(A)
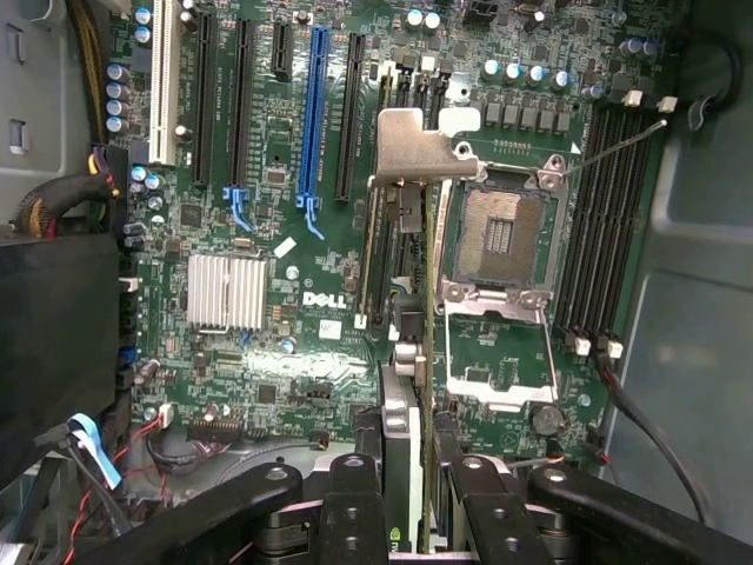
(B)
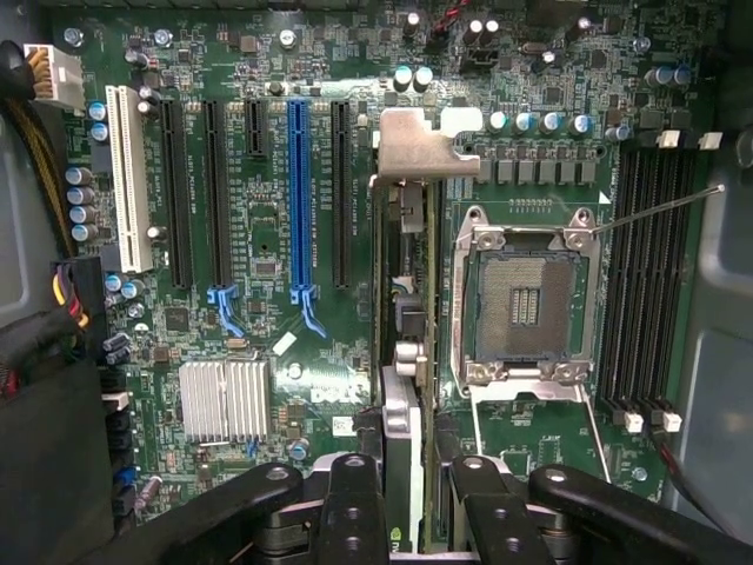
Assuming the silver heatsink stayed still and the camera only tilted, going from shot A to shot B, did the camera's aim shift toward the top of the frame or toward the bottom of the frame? toward the top of the frame
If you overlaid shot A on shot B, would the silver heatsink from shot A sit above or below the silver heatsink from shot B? above
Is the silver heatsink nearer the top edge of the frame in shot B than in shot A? no
